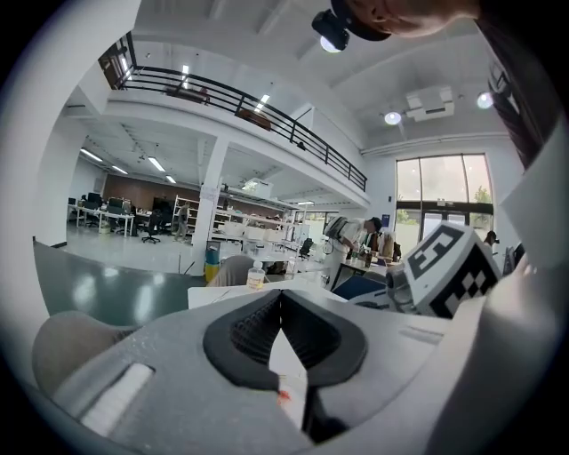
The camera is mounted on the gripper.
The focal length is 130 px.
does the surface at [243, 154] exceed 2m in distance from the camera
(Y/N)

Y

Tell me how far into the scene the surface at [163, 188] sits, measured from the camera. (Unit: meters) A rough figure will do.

Roughly 5.0m.

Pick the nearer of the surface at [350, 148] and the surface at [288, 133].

I'd say the surface at [288, 133].

